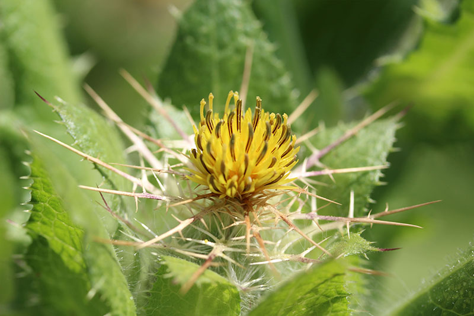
Given the out-of-focus leaf at column 90, row 227 and the pale tan thorn at column 349, row 220, the farther one from the lens is the pale tan thorn.
Looking through the camera, point column 237, row 210 is about 12.6cm away.
A straight line from the green leaf at column 57, row 252 to the pale tan thorn at column 349, row 220 would be 4.9cm long.
The camera is separated from the green leaf at column 57, row 252 by 11.7cm.
The yellow floret at column 242, row 149 appears at a camera distance of 12.6cm.
